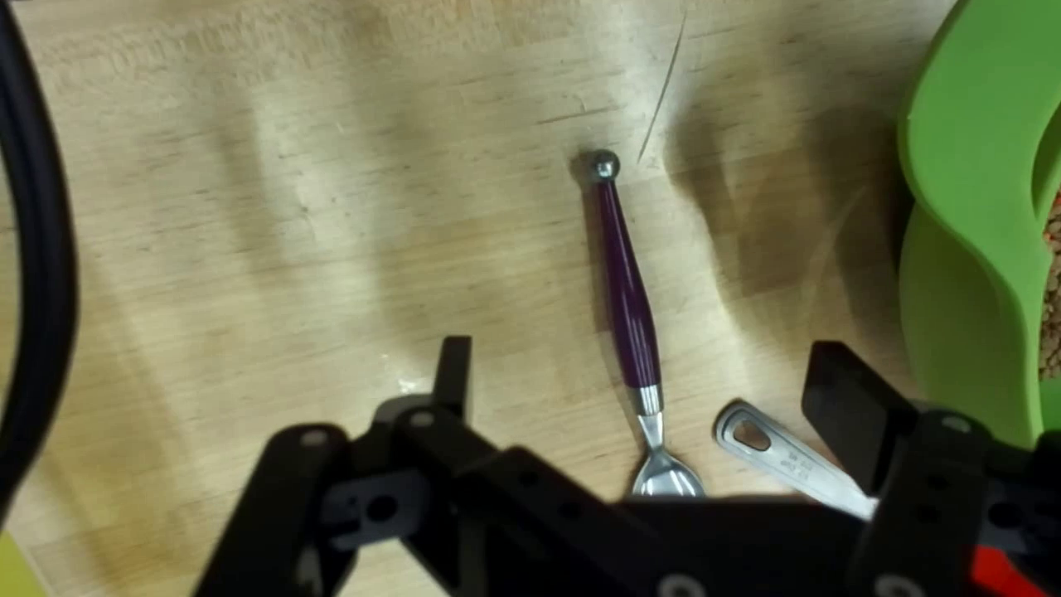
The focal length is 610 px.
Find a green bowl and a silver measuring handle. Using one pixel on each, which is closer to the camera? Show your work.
Green bowl: at (953, 206), depth ≈ 14.7 cm
Silver measuring handle: at (791, 464), depth ≈ 23.5 cm
Compare the depths: 14.7 < 23.5
Closer to the camera: green bowl
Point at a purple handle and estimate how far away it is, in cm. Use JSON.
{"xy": [632, 307], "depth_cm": 21.4}
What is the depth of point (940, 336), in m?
0.19
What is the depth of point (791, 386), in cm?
24.4
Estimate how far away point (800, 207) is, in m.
0.23
